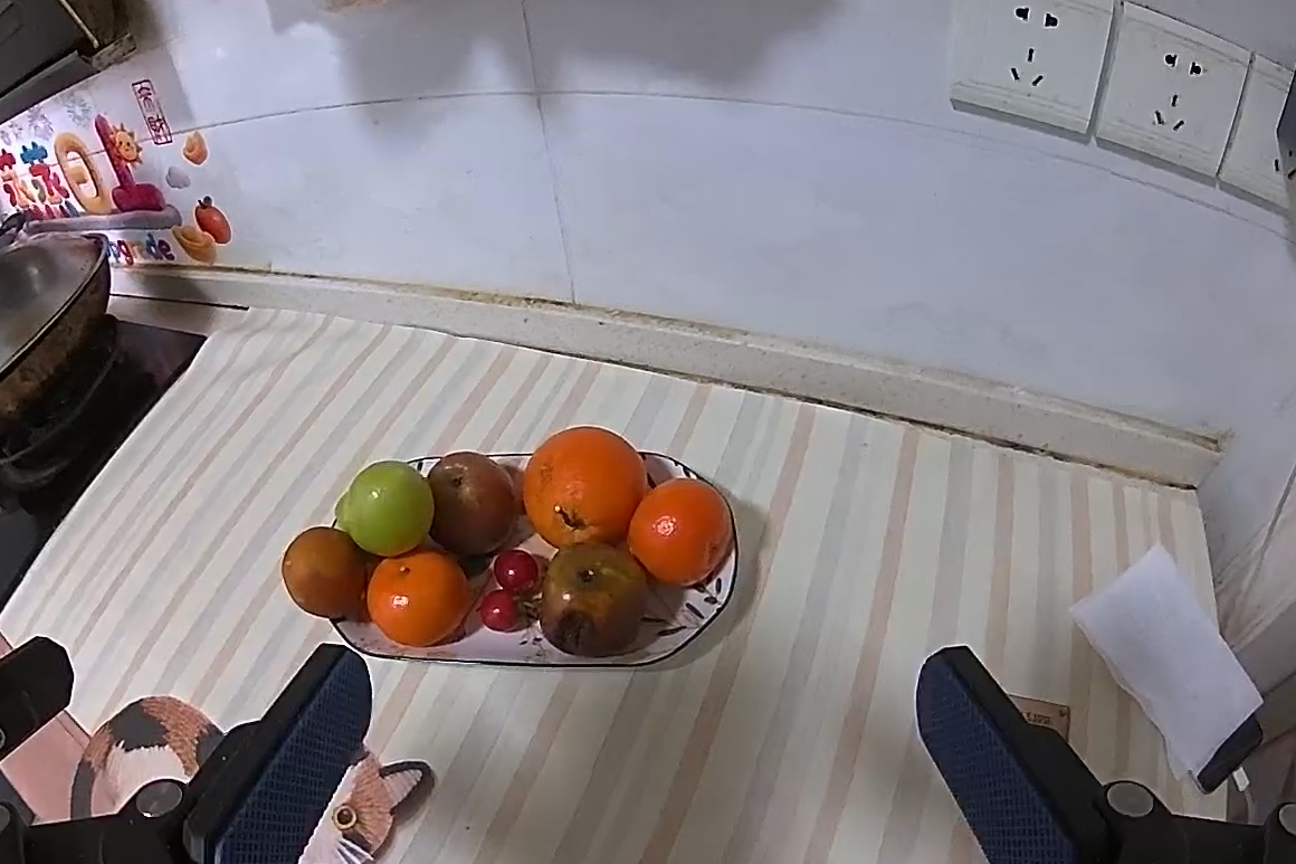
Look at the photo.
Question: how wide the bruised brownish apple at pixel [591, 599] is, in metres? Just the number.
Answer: 0.056

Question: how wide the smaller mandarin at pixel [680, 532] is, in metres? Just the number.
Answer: 0.060

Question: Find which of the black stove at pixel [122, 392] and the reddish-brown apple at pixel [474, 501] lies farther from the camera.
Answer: black stove

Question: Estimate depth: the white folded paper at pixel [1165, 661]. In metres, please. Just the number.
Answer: 0.340

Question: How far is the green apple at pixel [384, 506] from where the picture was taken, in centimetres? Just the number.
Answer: 37.2

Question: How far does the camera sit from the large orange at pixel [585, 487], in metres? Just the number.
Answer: 0.393

